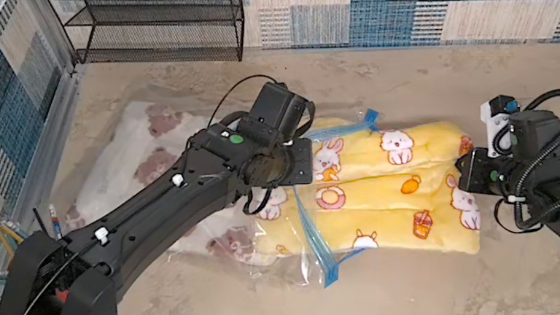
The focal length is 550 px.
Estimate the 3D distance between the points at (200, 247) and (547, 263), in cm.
57.5
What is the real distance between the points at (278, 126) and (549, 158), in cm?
34.0
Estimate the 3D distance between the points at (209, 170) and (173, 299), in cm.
41.5
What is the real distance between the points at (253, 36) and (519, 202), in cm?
72.3
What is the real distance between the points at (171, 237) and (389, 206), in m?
0.454
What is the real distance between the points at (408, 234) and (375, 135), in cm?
17.1
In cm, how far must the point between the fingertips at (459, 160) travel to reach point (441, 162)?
3.0
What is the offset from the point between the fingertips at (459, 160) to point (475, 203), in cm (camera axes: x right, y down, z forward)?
1.8, 6.6, -2.9
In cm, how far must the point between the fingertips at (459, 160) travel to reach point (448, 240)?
13.0
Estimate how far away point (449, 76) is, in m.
1.193
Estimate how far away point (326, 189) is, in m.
0.921
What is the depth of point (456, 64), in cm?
120.5
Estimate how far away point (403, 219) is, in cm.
88.7
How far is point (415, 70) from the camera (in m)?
1.195
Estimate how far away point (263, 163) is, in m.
0.627
